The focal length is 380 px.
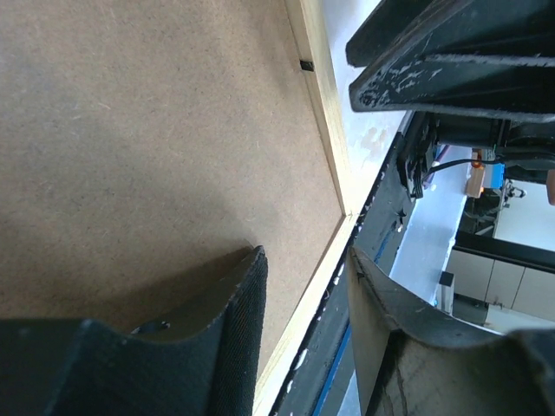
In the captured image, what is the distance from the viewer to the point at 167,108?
0.108m

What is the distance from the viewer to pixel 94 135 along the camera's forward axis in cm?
9.3

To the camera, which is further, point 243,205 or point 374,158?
point 374,158

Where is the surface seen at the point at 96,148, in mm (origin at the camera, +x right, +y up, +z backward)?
(-44, 14, -94)

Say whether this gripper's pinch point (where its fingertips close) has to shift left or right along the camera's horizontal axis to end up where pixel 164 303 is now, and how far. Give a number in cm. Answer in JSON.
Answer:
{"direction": "left", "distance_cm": 4.7}

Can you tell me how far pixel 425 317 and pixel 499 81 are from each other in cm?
10.8

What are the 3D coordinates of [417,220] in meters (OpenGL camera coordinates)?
(0.170, -0.015, -0.442)

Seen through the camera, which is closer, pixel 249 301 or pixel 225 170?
pixel 249 301

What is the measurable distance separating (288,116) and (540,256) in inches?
177.03

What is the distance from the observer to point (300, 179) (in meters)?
0.181

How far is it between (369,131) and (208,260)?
0.175 m

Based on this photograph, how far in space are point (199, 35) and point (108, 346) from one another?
98mm

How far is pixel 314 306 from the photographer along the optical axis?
24.3cm

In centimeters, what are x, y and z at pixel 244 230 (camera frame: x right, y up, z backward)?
(-1.3, -0.9, -15.0)

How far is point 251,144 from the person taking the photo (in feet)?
0.468

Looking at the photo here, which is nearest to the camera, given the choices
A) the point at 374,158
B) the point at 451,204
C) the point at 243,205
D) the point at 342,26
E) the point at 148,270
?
the point at 148,270

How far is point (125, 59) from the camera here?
0.094 metres

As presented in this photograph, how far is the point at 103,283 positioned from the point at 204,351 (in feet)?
0.191

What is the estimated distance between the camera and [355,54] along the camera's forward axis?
0.569 feet

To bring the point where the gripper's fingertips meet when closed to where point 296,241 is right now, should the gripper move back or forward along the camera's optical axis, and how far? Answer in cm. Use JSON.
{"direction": "forward", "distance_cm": 4.2}

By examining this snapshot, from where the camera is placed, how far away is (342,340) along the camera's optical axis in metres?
0.300

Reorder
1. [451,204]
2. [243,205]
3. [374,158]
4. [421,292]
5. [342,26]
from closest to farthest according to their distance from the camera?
[243,205]
[342,26]
[374,158]
[421,292]
[451,204]

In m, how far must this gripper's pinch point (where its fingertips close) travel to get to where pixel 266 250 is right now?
0.024

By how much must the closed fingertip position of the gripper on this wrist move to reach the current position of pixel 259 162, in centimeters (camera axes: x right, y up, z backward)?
(-1.8, 3.7, -0.1)

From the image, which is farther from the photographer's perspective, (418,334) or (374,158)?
(374,158)

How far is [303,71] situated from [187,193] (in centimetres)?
7.5

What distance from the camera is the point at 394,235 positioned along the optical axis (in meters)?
0.360
